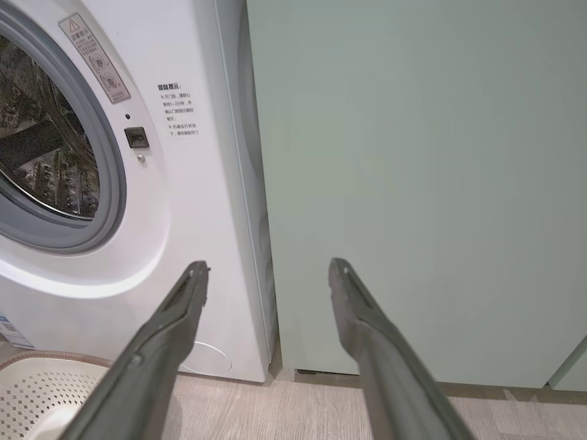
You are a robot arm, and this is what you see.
point (189, 188) camera depth = 322 millimeters
point (569, 77) camera depth = 246 millimeters
point (424, 186) camera depth = 307 millimeters
point (529, 146) camera depth = 279 millimeters
